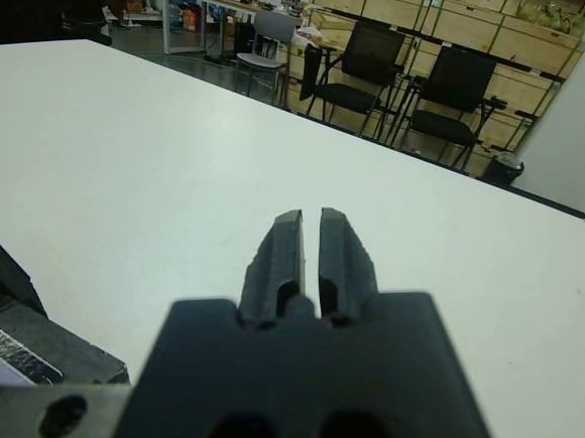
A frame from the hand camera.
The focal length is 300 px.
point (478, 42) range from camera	201.3 cm
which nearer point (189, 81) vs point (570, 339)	point (570, 339)
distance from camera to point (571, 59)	181.1 cm
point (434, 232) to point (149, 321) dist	29.7 cm
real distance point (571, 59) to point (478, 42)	58.4 cm
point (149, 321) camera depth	19.5 cm
